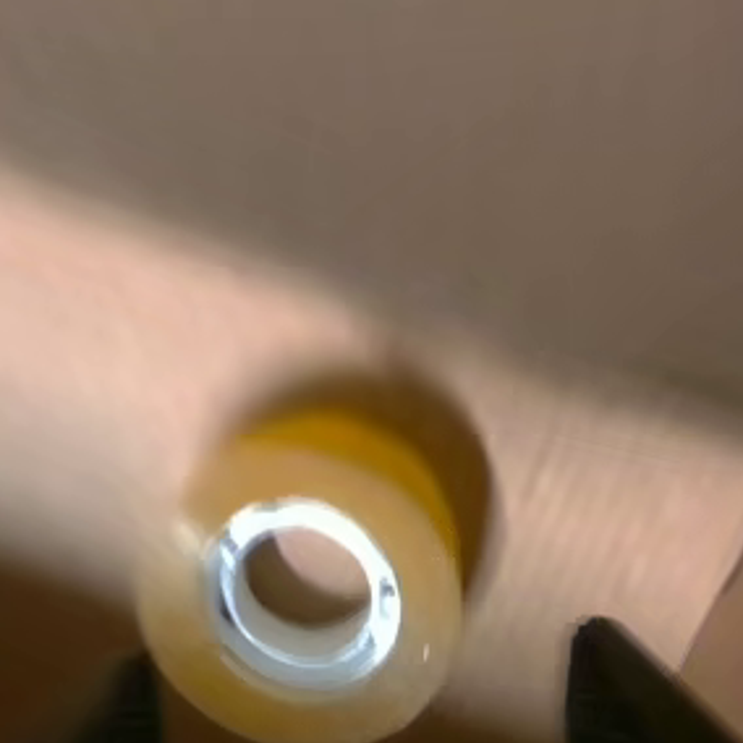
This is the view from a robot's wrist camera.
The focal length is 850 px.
the tape roll aperture needed: 0.05 meters
